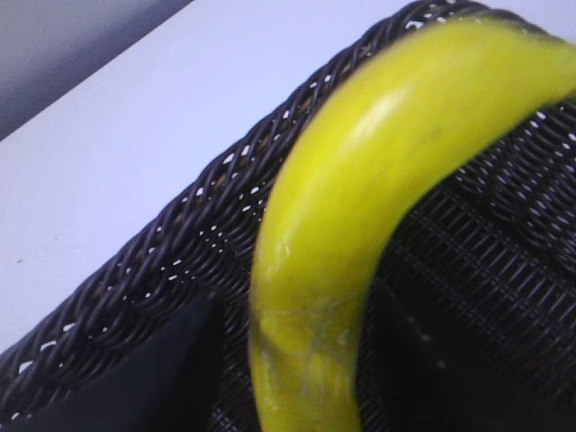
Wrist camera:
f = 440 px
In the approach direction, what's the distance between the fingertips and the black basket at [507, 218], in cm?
10.9

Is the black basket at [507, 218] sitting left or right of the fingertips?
right

